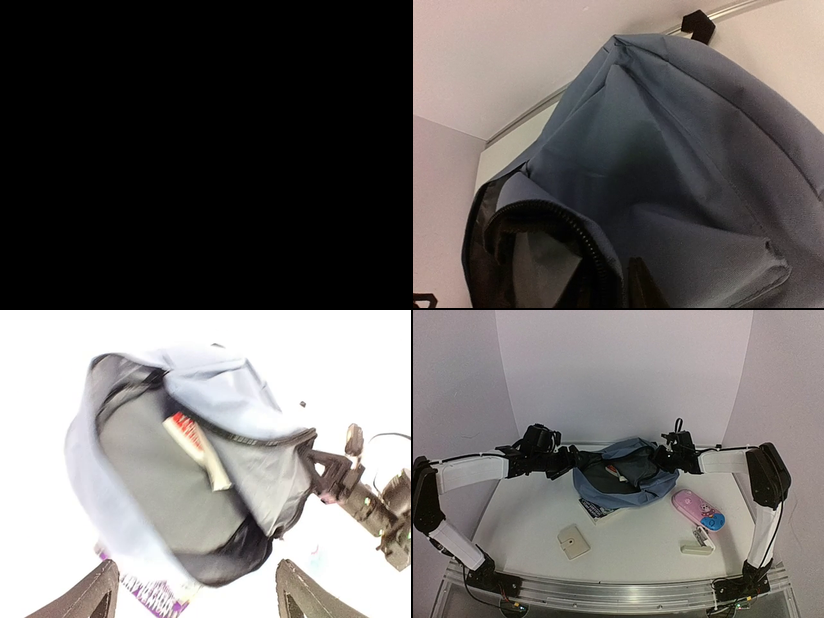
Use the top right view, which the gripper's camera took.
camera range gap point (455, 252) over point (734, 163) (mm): 346
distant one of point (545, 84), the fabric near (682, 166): point (545, 84)
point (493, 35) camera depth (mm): 298
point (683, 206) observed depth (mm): 198
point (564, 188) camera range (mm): 275
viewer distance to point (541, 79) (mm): 423
